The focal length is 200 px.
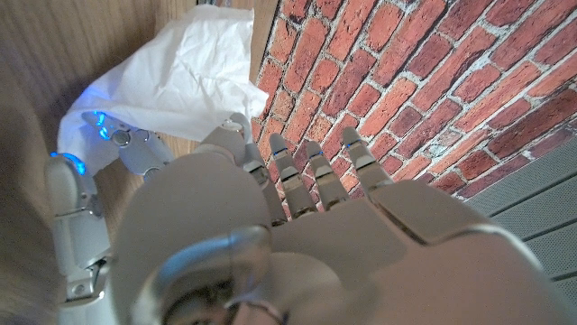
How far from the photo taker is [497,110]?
52.5 centimetres

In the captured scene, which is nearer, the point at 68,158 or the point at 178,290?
the point at 178,290

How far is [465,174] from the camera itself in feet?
2.118

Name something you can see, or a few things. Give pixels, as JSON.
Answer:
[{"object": "white tissue", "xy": [180, 77]}]

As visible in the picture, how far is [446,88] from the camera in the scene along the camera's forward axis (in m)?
0.519

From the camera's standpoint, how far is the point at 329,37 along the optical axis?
51.1cm

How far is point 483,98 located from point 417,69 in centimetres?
18.6

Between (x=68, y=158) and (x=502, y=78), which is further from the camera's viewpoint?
(x=502, y=78)

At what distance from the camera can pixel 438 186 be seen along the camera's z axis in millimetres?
702

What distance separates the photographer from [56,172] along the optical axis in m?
0.145

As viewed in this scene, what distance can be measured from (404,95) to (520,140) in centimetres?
33.3

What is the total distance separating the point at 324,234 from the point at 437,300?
29mm

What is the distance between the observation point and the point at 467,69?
1.598 feet

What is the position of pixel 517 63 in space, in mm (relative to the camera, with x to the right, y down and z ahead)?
(534, -218, 460)

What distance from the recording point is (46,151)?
0.466 ft

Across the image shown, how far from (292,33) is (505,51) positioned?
1.600ft

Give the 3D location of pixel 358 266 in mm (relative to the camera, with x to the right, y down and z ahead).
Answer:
(20, 24, 53)

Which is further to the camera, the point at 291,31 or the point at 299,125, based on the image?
the point at 299,125
